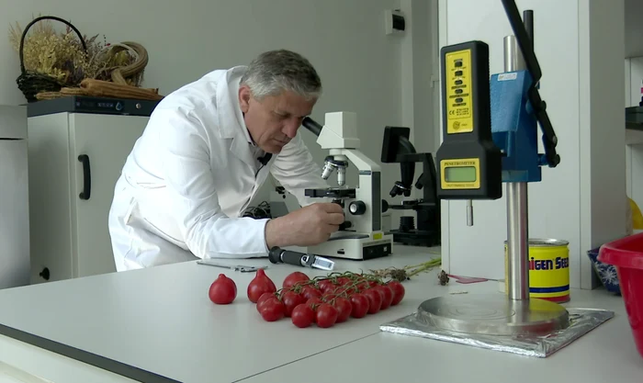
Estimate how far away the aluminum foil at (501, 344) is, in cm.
79.1
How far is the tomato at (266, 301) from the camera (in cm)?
94.9
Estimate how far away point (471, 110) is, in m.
0.726
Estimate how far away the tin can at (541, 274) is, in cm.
99.0
